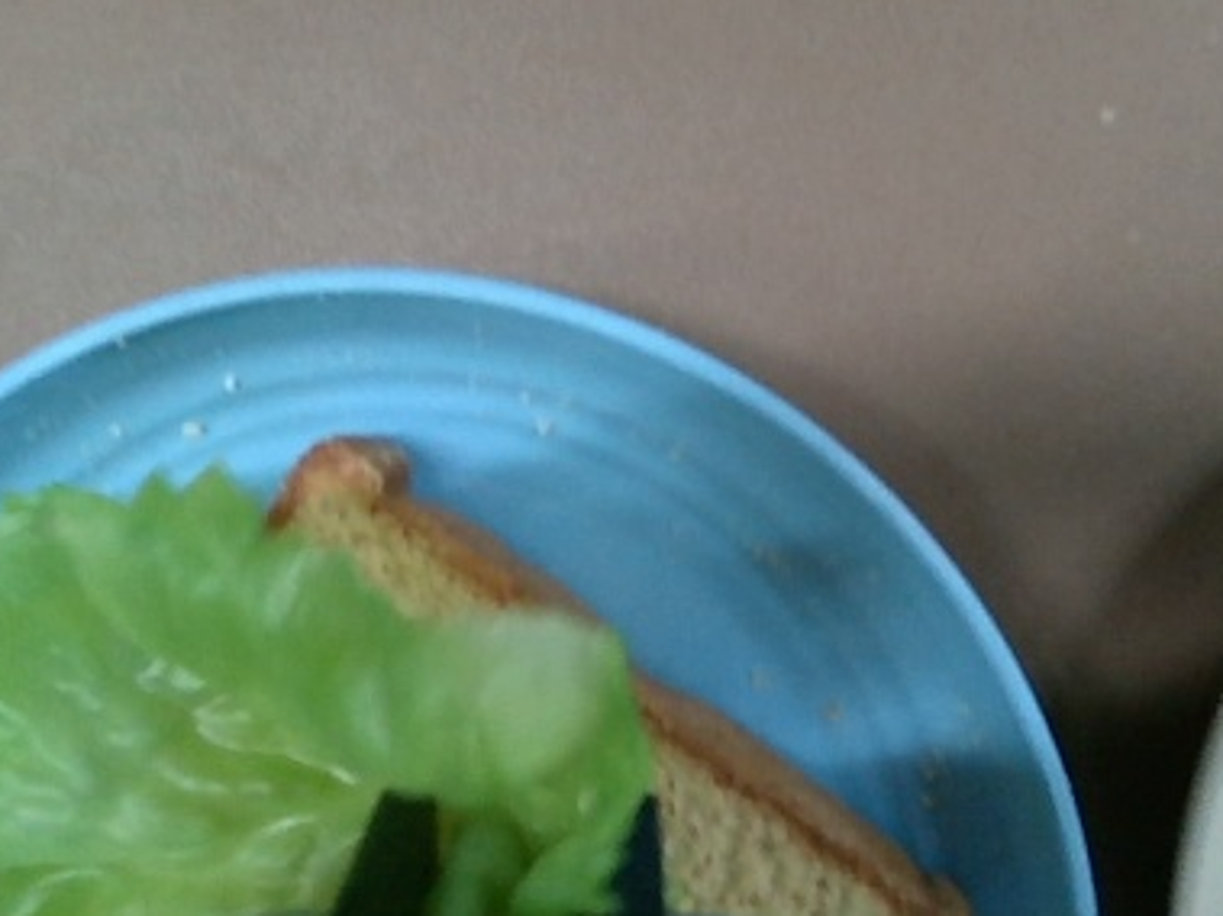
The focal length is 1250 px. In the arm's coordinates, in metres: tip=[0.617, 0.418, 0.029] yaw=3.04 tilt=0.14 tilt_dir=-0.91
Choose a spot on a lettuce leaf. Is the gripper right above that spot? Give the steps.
Lettuce leaf: at (211, 717)
Spot straight below the gripper: (521, 869)
Gap right in the image ~ -0.033 m
Gap up in the image ~ 0.026 m
Image right, in the arm's axes = (cos(yaw), sin(yaw)) = (cos(3.04), sin(3.04)) = (-0.995, 0.101)
Image up, in the arm's axes = (-sin(yaw), cos(yaw)) = (-0.101, -0.995)
Move = gap right * image right + gap up * image up = -0.033 * (-0.995, 0.101) + 0.026 * (-0.101, -0.995) = (0.030, -0.029) m
Target = tip + move = (0.617, 0.418) + (0.030, -0.029) = (0.647, 0.389) m
Length of the move = sqrt(0.030**2 + (-0.029)**2) = 0.042 m
Lined up (within 0.02 m)? 0.042 >= 0.02, so no
